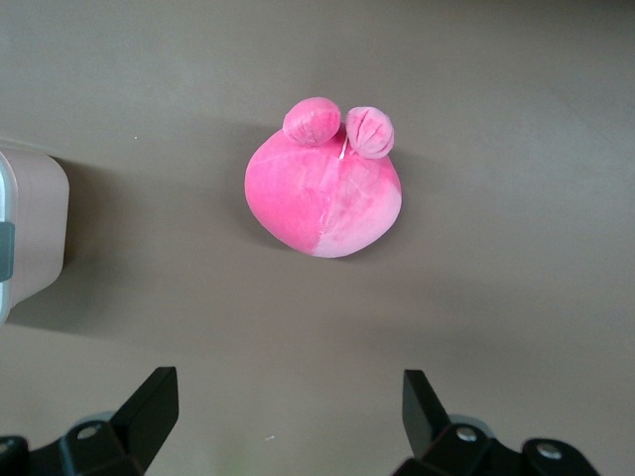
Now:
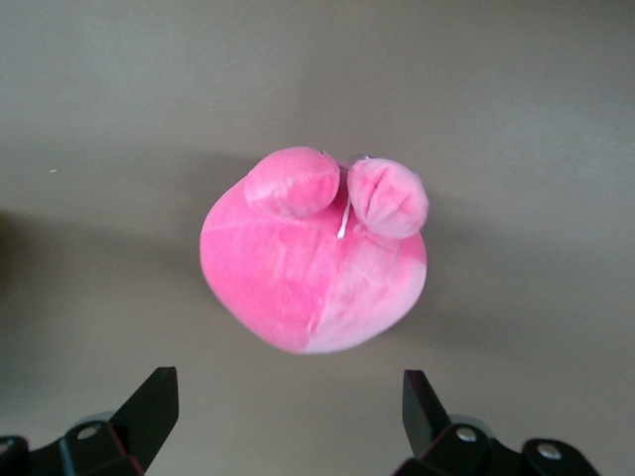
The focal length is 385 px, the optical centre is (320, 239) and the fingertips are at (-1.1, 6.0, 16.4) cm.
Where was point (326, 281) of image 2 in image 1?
[332, 185]
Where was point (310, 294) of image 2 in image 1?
[321, 196]
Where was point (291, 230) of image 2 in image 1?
[310, 156]
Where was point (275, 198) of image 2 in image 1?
[303, 124]
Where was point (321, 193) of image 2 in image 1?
[330, 123]
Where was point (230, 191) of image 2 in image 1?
[268, 140]
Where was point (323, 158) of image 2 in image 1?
[331, 102]
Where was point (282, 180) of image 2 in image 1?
[307, 113]
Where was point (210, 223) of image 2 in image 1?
[254, 160]
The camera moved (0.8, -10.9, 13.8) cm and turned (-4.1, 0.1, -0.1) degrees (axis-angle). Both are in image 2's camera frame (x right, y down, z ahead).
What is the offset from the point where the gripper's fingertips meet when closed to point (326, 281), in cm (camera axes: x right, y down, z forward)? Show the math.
Same point in image 1: (332, 185)
Lens distortion: small
With the camera's turn undone = (332, 185) rotated by (4.1, -0.1, 0.1) degrees = (332, 157)
Disparity in y = 157 - 281 = -124 px
Pixels from centre = 157 - 239 = -82 px
Depth = (focal length × move down - pixels from centre × move ahead) / disparity = (385 × (-10.9) - (-82) × 13.8) / (-124) = (-4196.5 - (-1131.6)) / (-124) = -3064.9 / (-124) = 24.7 cm
Right of the camera = (x - centre x) × depth / focal length = (326 - 320) × 24.7 / 385 = 0.4 cm
Down from the camera = (y - centre y) × depth / focal length = (281 - 239) × 24.7 / 385 = 2.7 cm
Offset = (right, down, depth) - fingertips = (0.4, 2.7, 24.7) - (-1.1, 6.0, 16.4) = (1.5, -3.3, 8.3) cm
Between the fingers? no
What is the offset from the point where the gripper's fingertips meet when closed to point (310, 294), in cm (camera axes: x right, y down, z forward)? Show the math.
Same point in image 1: (321, 196)
Lens distortion: small
With the camera's turn undone = (321, 196) rotated by (4.1, -0.1, 0.1) degrees = (320, 168)
Disparity in y = 168 - 294 = -126 px
Pixels from centre = 168 - 239 = -71 px
Depth = (focal length × move down - pixels from centre × move ahead) / disparity = (385 × (-10.9) - (-71) × 13.8) / (-126) = (-4196.5 - (-979.8)) / (-126) = -3216.7 / (-126) = 25.5 cm
Right of the camera = (x - centre x) × depth / focal length = (310 - 320) × 25.5 / 385 = -0.7 cm
Down from the camera = (y - centre y) × depth / focal length = (294 - 239) × 25.5 / 385 = 3.6 cm
Offset = (right, down, depth) - fingertips = (-0.7, 3.6, 25.5) - (-1.1, 6.0, 16.4) = (0.4, -2.4, 9.1) cm
Between the fingers? no
